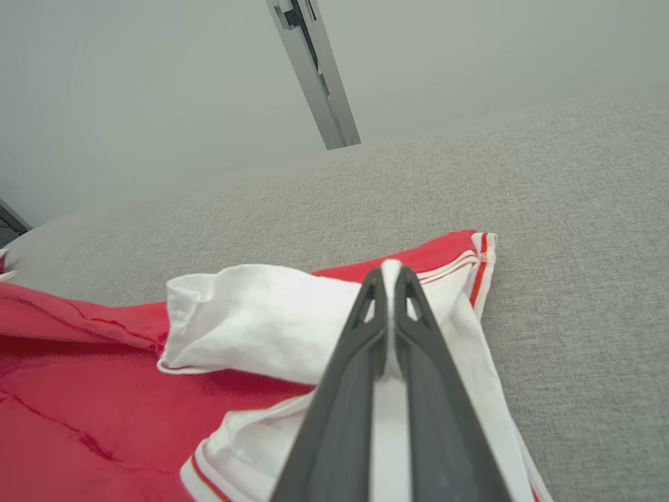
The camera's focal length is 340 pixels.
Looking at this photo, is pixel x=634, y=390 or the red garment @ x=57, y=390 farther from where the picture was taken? the red garment @ x=57, y=390
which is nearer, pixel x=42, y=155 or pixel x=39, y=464 pixel x=39, y=464
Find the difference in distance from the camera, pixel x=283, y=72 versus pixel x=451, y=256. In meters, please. 0.465 meters
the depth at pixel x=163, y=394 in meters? 0.200 meters
